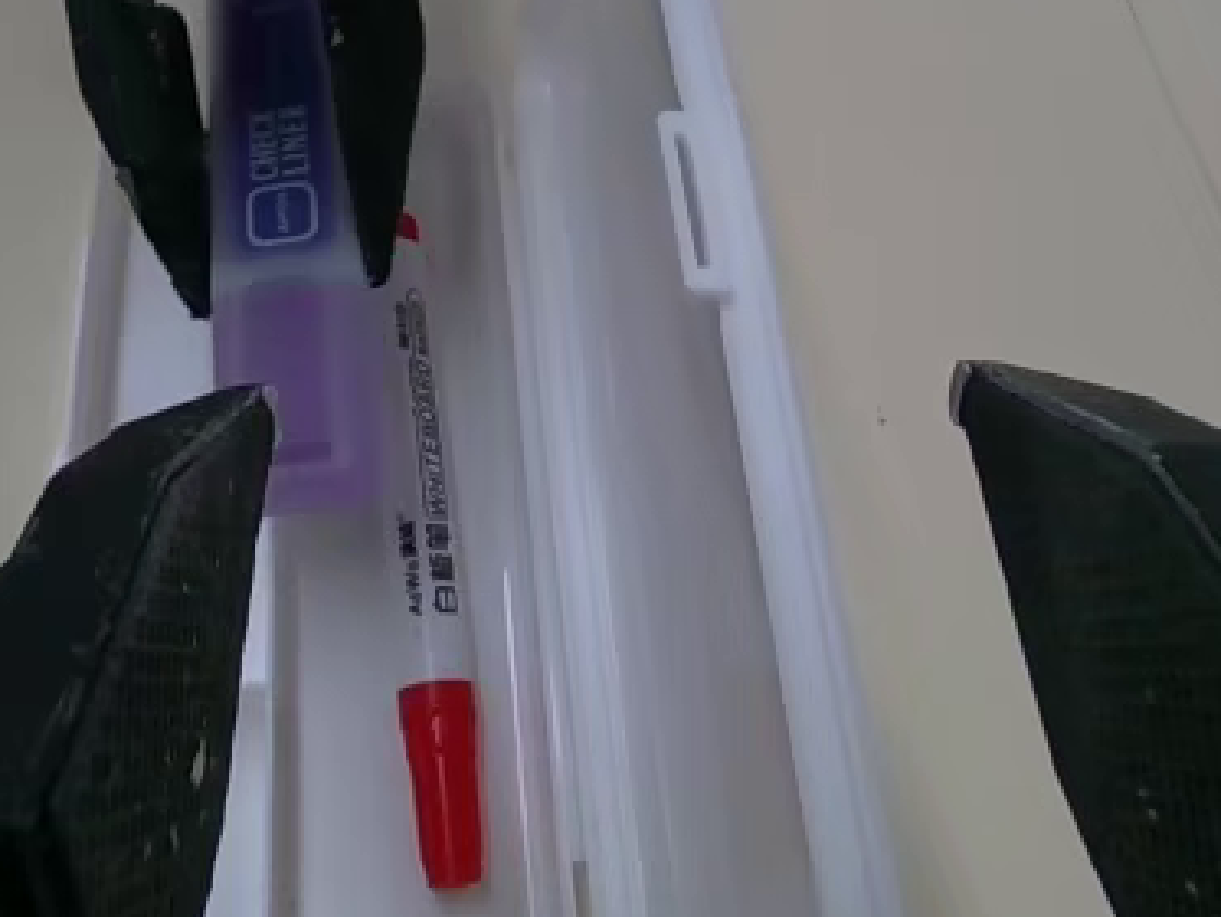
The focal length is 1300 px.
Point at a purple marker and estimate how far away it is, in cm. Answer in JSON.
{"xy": [292, 286], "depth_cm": 20.7}
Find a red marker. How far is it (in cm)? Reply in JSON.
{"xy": [437, 702], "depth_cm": 22.0}
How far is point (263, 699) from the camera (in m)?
0.225
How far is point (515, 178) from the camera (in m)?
0.287
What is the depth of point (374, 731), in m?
0.226
